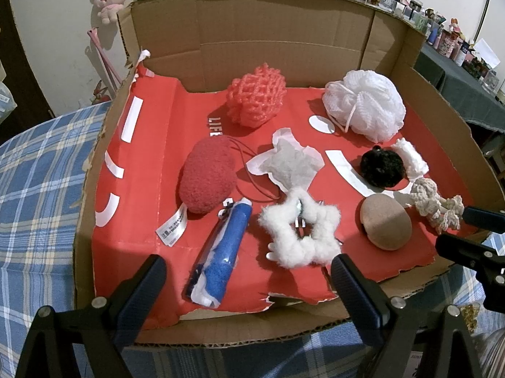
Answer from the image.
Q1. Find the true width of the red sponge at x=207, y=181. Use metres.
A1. It's about 0.039 metres across.

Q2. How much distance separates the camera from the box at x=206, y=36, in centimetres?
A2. The box at x=206, y=36 sits about 19.6 centimetres away.

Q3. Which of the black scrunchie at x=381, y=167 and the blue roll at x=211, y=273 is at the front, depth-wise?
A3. The blue roll is the nearer one.

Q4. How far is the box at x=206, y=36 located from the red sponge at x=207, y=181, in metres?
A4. Approximately 0.172 metres.

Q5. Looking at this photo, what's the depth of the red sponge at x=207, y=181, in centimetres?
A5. The depth is 15.2 centimetres.

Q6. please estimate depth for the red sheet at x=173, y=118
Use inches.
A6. The depth is 8.1 inches.

